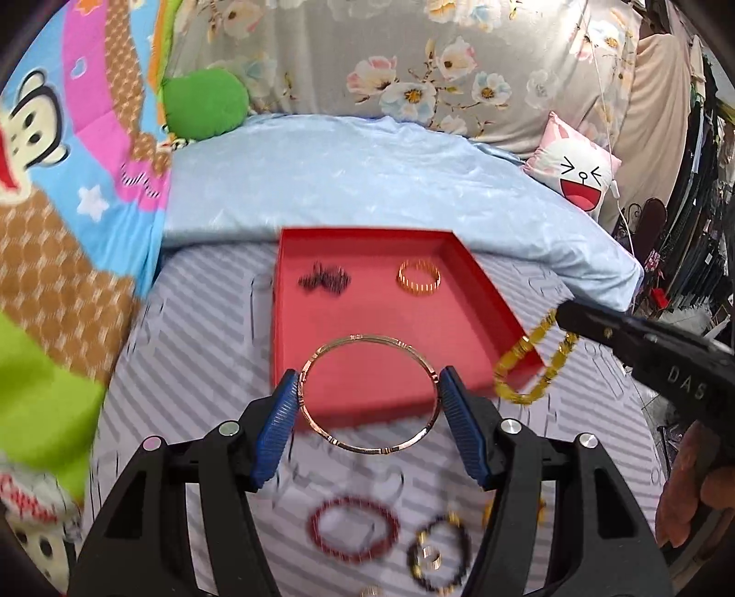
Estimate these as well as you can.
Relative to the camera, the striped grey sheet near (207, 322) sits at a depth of 271 millimetres.
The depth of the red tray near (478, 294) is 332 millimetres.
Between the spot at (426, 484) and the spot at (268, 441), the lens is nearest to the spot at (268, 441).
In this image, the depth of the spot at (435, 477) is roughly 193 millimetres.
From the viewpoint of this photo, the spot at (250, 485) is 60 millimetres away.
